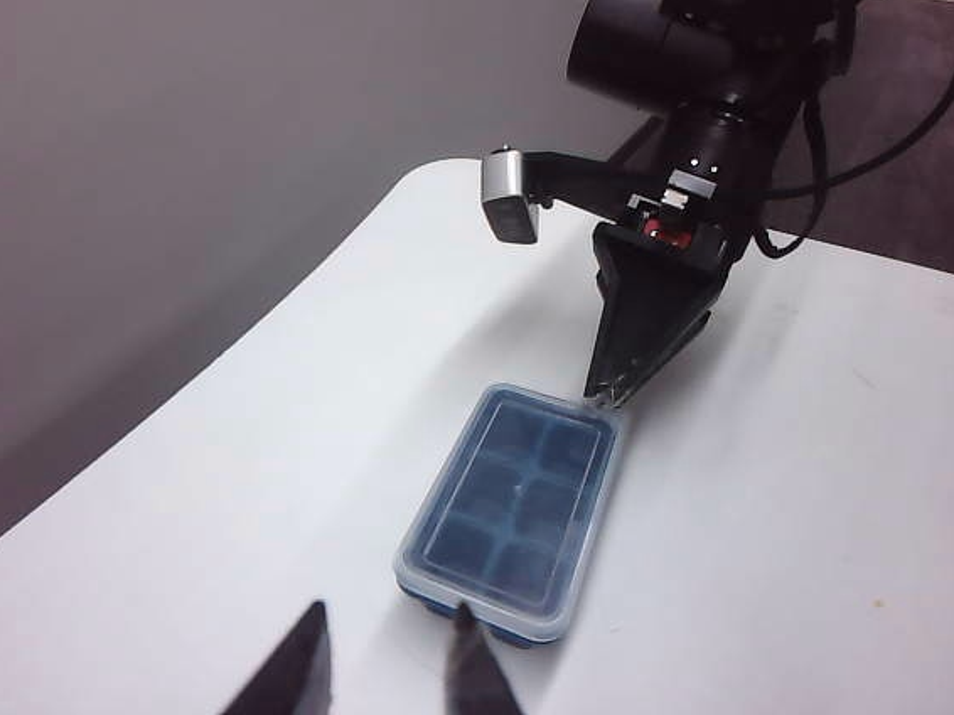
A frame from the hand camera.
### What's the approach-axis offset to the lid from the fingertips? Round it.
Roughly 6 inches.

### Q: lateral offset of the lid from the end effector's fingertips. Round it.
Right 1 inch.

